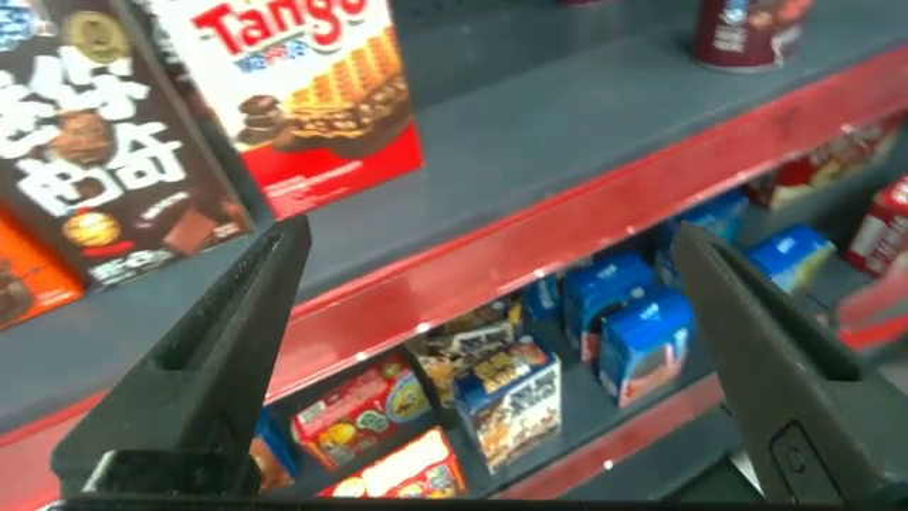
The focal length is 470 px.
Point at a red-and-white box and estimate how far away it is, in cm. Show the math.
Position in the image: (294, 63)
Edges: (213, 110), (402, 63)
Span in pixels = sqrt((402 - 213)**2 + (110 - 63)**2) = 195 px
Physical span ~ 9.7 cm
Distance = focal length * physical span / span in pixels = 470 * 9.7 / 195 = 23.4 cm
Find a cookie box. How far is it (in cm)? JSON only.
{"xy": [647, 332], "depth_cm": 52.4}
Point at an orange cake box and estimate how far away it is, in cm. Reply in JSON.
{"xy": [39, 286], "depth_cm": 24.9}
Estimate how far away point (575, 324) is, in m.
0.613
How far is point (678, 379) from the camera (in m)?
0.607
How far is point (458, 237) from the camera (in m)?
0.251
